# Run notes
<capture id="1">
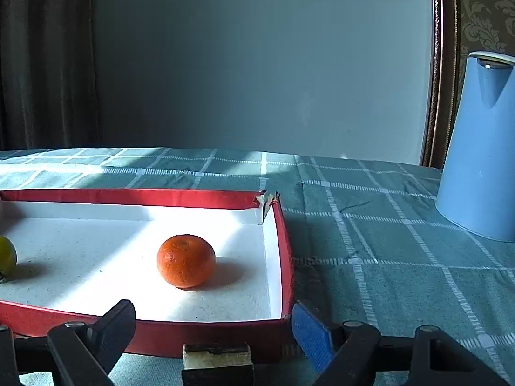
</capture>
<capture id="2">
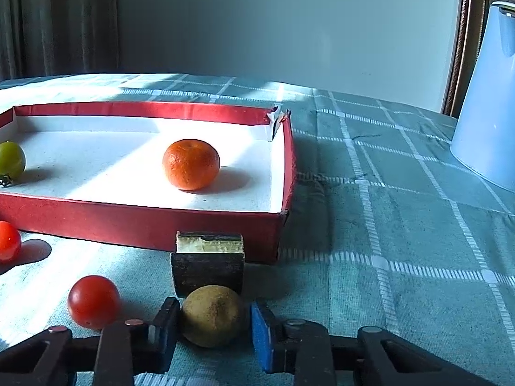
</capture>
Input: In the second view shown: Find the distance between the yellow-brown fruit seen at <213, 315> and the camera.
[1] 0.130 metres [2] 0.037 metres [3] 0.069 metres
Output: [1]
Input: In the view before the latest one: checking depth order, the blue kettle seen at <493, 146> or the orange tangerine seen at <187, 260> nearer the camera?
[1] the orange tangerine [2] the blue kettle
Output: [1]
